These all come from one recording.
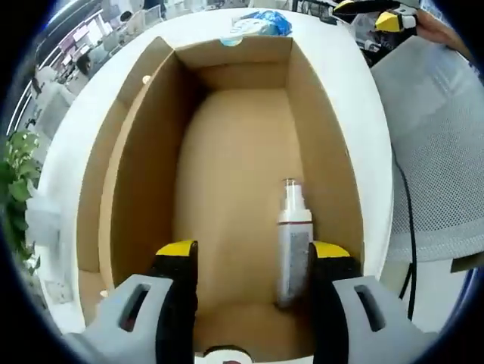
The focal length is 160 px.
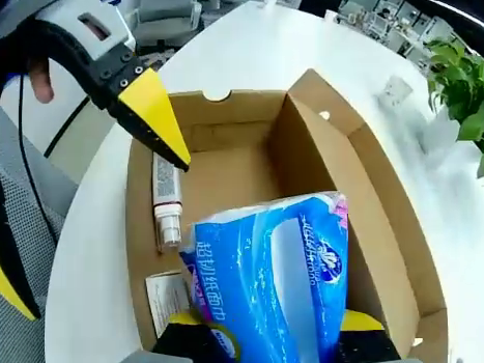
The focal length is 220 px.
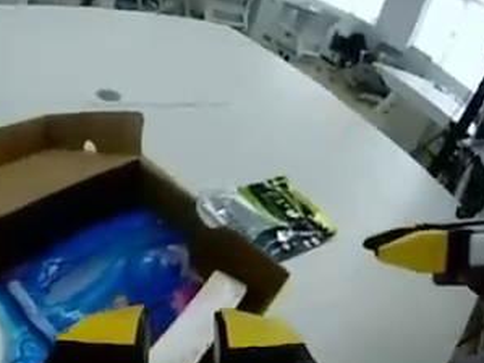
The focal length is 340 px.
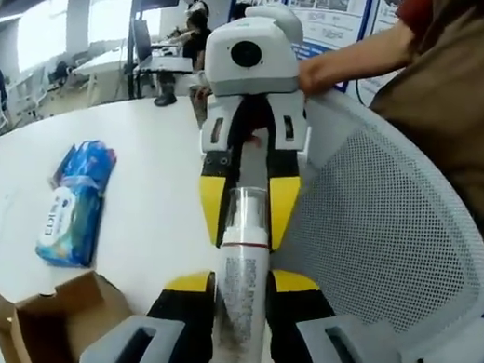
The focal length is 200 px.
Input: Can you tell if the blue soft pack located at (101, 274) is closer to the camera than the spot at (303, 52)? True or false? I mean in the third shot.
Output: True
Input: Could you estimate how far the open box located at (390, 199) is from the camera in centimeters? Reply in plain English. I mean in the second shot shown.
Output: Maybe 24.6 centimetres.
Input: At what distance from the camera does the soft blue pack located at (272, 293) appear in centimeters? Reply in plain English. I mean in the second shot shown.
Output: Maybe 7.0 centimetres.
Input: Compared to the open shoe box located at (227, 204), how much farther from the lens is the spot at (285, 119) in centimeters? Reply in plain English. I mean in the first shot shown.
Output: Close to 3.2 centimetres.
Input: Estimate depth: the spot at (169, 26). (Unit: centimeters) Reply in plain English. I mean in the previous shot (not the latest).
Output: That's 95.8 centimetres.
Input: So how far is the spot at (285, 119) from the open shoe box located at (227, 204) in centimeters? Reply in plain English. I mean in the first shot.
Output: Around 12.6 centimetres, point to point.
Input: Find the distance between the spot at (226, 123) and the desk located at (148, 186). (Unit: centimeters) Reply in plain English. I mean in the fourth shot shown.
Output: Estimated: 27.8 centimetres.
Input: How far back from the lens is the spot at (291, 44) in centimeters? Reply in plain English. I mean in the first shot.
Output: About 14.4 centimetres.
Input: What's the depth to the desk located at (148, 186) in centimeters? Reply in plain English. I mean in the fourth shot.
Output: 36.4 centimetres from the camera.
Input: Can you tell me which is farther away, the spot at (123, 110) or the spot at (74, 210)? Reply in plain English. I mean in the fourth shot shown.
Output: The spot at (123, 110) is more distant.
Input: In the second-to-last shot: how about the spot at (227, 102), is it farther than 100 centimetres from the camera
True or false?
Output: False
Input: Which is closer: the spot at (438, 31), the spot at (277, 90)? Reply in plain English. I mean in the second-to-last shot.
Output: The spot at (277, 90) is closer to the camera.
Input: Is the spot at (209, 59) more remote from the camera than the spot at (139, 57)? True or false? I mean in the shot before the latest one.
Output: True
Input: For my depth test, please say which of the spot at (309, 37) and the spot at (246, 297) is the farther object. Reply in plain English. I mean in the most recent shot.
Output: The spot at (309, 37) is more distant.
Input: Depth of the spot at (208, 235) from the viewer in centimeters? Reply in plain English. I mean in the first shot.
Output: 15.0 centimetres or so.
